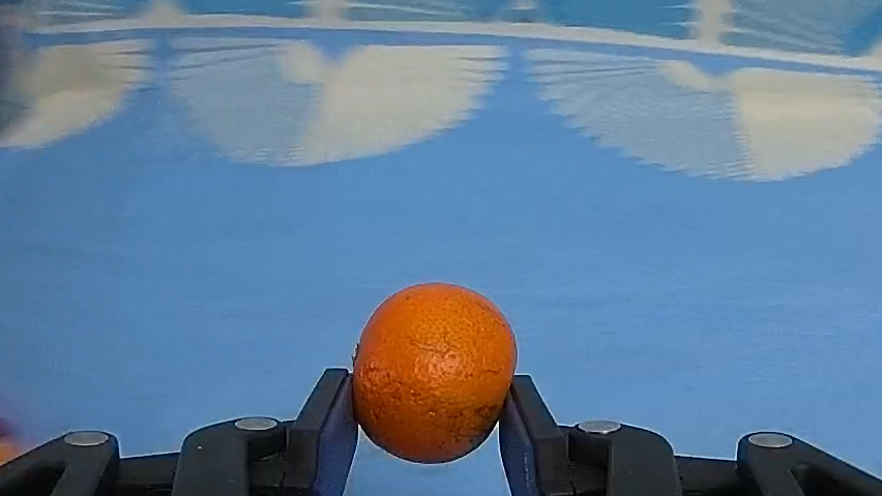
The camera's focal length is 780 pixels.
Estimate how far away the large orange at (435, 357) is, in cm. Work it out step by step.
True span ~ 3.3 cm
Opposite edges: (402, 458), (459, 287)
Span in the image = sqrt((459 - 402)**2 + (458 - 287)**2) = 180 px
Distance from the camera = focal length * true span / span in the image = 780 * 3.3 / 180 = 14.3 cm
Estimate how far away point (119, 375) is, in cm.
36.9
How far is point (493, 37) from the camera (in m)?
0.58
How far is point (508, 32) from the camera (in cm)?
58.3
